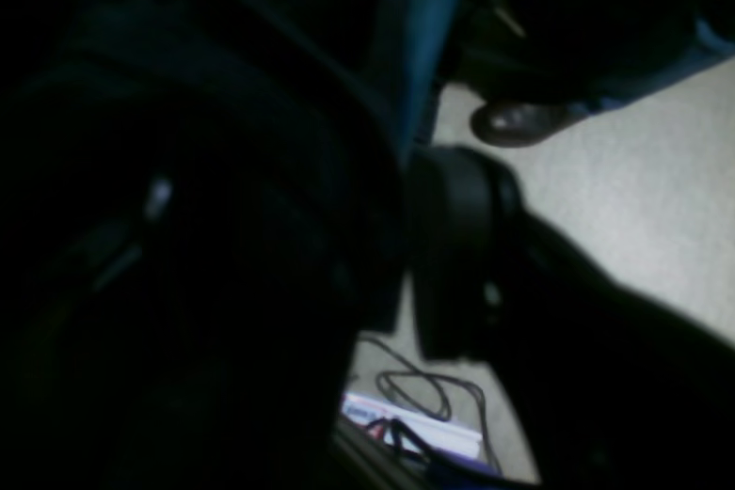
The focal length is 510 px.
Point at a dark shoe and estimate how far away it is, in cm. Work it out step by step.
Position in the image: (513, 124)
Opposite edges: (471, 124), (573, 124)
Size in pixels = 573 - 471 = 102 px
Physical size: about 20.1 cm
Depth = focal length * physical size / size in pixels = 510 * 20.1 / 102 = 100.5 cm
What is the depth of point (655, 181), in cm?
110.5
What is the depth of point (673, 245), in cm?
109.3
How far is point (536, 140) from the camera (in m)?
1.035
